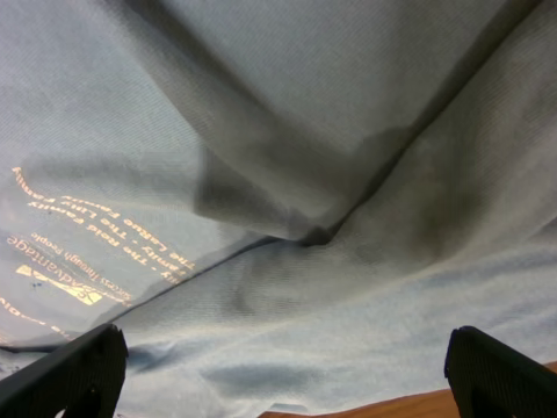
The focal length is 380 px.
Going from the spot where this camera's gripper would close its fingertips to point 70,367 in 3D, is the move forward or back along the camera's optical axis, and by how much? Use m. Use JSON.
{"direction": "back", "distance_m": 0.022}

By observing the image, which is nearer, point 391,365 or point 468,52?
point 468,52

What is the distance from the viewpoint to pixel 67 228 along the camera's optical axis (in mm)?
168

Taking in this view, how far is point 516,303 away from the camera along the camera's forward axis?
0.453 feet

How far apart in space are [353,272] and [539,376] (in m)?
0.056

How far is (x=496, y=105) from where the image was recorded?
0.085 metres

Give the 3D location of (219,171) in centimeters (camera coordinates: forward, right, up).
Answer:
(12.9, -2.0, 1.3)

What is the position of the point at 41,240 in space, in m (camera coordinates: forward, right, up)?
(0.179, -0.112, -0.015)

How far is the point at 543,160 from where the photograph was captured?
9.0cm

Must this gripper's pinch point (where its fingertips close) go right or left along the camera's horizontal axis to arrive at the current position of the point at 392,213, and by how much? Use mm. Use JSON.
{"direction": "right", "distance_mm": 31}

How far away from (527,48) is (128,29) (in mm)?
98

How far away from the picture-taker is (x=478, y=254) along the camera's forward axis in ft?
0.375

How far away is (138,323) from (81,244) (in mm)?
54

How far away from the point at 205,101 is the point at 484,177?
0.251 feet

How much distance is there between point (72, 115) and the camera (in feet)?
0.420

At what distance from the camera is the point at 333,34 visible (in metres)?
0.094

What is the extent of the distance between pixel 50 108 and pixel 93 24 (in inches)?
1.49

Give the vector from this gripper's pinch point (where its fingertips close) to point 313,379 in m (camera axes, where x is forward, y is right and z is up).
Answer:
(0.104, 0.017, -0.056)

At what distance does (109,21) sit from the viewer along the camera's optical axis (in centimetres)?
10.3

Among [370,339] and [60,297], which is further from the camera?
[60,297]

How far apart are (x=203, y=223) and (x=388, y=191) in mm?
73

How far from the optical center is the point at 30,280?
0.204 metres

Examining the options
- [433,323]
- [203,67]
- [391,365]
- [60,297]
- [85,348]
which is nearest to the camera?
[85,348]

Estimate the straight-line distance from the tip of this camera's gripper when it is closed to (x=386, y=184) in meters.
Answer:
0.053

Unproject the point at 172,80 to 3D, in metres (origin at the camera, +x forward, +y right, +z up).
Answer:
(0.103, -0.029, 0.035)

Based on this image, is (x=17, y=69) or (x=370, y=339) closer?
(x=17, y=69)

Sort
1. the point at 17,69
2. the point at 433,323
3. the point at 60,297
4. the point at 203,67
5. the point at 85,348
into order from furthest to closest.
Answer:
1. the point at 60,297
2. the point at 433,323
3. the point at 17,69
4. the point at 203,67
5. the point at 85,348
